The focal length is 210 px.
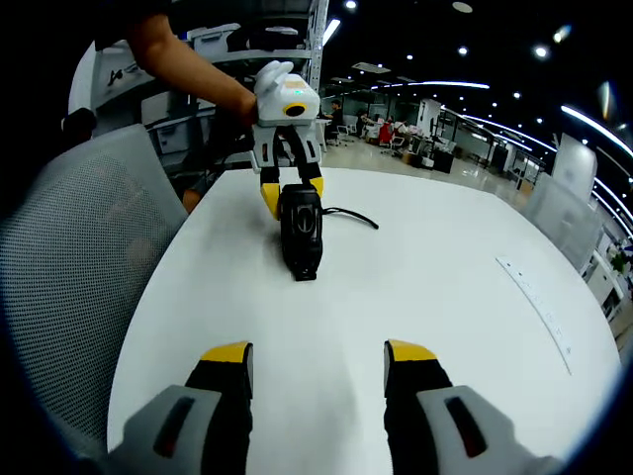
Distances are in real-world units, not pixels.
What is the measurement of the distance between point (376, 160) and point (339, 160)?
2.767 ft

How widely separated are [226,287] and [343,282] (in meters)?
0.13

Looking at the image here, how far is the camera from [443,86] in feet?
12.38

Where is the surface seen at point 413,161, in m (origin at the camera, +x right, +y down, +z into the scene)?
(2.023, -1.796, 3.950)

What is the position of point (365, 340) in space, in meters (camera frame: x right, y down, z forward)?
(0.042, 0.089, 0.178)

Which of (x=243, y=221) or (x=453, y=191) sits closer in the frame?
(x=243, y=221)

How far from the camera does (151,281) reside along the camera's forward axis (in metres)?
0.20

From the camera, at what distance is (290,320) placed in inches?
7.52

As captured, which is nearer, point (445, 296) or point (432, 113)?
point (445, 296)

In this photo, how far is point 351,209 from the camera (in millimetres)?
389

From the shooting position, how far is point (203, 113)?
96.5 cm

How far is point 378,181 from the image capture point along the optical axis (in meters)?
0.55

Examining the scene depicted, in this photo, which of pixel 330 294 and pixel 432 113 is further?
pixel 432 113

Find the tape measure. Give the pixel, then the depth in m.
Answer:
[302, 226], 0.221 m

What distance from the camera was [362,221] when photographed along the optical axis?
1.173ft

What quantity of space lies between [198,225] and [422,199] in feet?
1.66

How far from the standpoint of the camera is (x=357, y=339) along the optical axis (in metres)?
0.18

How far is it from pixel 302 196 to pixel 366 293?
0.13m
